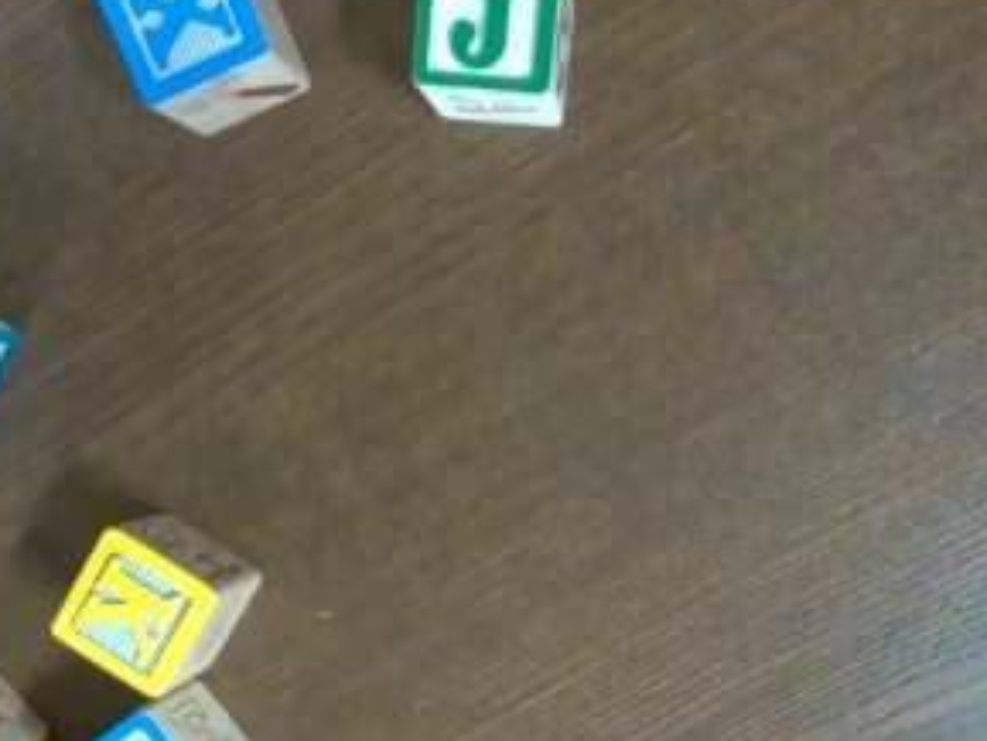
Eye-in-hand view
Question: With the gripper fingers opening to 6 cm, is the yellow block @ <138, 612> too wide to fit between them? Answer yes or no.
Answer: no

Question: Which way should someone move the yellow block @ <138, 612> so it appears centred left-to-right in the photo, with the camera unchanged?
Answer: right

